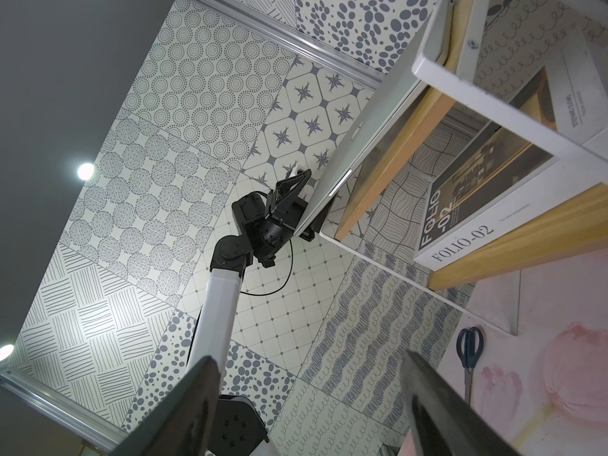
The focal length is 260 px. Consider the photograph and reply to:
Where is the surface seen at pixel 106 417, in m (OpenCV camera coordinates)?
(-0.497, 0.447, 0.658)

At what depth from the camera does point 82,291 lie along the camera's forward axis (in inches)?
25.42

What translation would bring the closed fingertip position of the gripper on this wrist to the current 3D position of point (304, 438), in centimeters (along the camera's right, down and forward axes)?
(0.1, 43.2, 53.8)

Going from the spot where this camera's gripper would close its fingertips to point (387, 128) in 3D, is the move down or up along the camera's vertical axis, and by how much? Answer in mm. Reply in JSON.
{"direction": "up", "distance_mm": 129}

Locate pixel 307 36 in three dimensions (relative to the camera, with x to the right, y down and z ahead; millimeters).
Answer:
(10, -421, 592)

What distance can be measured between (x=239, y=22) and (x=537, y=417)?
895 millimetres

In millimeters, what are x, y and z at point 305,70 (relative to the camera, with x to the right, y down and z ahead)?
(4, -363, 623)

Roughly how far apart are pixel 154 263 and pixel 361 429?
63.4 cm

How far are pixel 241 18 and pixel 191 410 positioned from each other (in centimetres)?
75.3

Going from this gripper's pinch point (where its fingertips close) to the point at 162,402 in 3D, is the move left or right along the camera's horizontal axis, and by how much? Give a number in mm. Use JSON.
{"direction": "left", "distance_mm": 41}

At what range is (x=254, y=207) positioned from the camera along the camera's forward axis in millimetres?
515

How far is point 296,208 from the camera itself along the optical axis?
44.6 cm

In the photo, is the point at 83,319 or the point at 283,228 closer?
the point at 283,228

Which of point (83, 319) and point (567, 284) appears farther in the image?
point (83, 319)

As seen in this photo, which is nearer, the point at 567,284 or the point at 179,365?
the point at 567,284

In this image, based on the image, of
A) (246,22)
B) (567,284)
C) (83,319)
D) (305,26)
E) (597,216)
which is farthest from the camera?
(83,319)

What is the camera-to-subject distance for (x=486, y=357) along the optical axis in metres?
0.45

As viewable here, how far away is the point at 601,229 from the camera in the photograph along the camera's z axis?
204 millimetres

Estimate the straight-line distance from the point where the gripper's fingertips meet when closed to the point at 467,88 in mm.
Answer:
168

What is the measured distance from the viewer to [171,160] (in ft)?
2.07

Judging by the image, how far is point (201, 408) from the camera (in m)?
0.09

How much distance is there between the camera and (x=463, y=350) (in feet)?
1.67

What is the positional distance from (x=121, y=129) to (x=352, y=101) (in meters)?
0.58

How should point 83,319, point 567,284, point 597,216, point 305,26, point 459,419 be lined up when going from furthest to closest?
point 83,319
point 305,26
point 567,284
point 597,216
point 459,419

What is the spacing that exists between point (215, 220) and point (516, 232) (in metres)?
0.57

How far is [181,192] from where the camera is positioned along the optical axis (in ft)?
2.07

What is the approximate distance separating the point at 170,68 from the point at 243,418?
2.358ft
